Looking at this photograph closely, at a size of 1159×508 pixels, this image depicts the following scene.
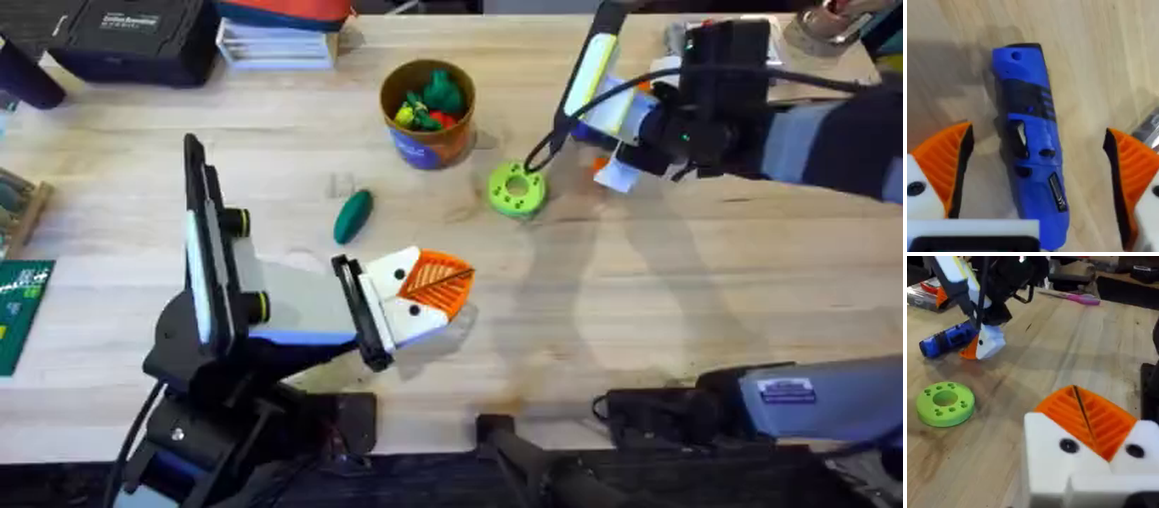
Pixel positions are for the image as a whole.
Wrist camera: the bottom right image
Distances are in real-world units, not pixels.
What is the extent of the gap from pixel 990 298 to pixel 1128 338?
0.42m

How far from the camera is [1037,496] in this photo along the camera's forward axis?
0.295 feet

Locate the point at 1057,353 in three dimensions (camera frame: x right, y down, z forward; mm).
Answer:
(55, -65, 581)

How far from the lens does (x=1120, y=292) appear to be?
183.0cm

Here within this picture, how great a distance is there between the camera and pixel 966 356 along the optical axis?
510mm

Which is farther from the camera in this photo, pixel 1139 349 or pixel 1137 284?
pixel 1137 284

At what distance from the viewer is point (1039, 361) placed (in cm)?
54.2

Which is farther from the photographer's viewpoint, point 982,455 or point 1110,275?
point 1110,275

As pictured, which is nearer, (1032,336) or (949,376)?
(949,376)

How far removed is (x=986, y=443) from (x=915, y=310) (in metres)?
0.50

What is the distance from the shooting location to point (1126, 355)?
1.982 feet

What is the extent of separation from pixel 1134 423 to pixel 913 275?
2918 mm

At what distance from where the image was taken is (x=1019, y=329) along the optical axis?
2.149ft

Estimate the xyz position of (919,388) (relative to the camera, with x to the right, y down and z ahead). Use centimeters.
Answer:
(-19.5, 1.0, 42.6)

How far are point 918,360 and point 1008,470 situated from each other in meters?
0.30

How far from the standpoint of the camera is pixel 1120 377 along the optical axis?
0.53 m

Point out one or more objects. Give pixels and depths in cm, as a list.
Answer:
- blue pen-shaped electric screwdriver [945, 341]: 50.3 cm

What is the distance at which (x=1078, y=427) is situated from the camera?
0.428 ft
